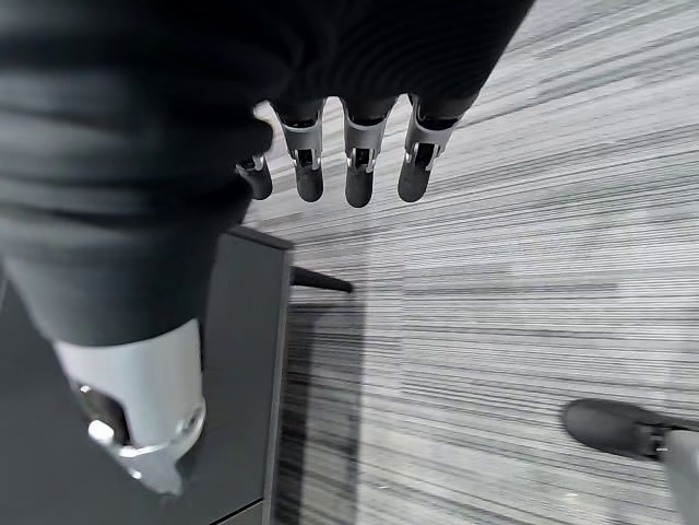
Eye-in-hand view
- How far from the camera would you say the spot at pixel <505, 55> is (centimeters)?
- 63.8 centimeters from the camera.
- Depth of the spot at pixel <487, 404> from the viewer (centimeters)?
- Around 55.4 centimeters.
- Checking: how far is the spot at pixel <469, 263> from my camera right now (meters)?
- It's about 0.611 meters away.
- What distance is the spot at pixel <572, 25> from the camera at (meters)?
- It's roughly 0.576 meters from the lens.
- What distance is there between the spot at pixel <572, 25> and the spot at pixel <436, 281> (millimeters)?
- Close to 489 millimeters.
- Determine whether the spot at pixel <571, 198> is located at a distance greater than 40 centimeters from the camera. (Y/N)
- Y
